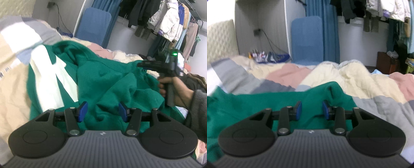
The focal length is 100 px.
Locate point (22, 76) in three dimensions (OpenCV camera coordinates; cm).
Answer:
(-23.5, -1.4, 20.9)

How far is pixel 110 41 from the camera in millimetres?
2345

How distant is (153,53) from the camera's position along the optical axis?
2206mm

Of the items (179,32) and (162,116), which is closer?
(162,116)

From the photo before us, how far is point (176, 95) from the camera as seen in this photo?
8.47 inches

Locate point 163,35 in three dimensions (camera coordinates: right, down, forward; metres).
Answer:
(0.885, -0.693, 1.144)

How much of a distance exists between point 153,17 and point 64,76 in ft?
5.919

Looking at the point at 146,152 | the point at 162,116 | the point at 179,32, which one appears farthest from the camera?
the point at 179,32

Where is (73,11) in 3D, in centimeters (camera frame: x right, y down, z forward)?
(-39.7, -91.4, 99.8)

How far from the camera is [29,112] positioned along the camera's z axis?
0.150 metres

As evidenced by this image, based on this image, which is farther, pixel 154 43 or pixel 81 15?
pixel 154 43

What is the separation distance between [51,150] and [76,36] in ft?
4.460

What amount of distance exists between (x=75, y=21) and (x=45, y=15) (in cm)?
44.8

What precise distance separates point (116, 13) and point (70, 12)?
125.3cm

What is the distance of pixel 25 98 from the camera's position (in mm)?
166

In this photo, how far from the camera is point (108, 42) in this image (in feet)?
7.733

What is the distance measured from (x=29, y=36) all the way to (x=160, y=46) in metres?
2.105

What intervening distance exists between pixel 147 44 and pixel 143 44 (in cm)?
11.7

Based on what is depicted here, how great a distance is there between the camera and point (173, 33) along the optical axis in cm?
107.6

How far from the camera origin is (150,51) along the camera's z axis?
2280 mm

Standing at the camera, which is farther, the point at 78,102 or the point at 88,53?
the point at 88,53

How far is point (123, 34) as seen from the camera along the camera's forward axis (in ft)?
7.251

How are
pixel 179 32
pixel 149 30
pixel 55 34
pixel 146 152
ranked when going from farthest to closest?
pixel 149 30, pixel 179 32, pixel 55 34, pixel 146 152
